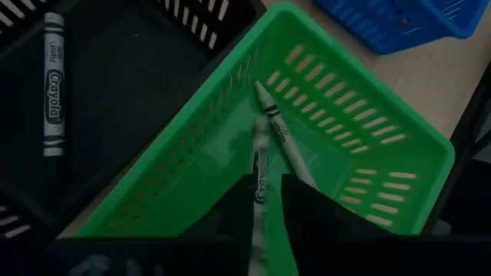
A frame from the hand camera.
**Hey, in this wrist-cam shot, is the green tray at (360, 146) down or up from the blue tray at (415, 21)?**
down

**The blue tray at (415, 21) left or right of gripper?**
right

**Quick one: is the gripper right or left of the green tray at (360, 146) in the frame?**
left

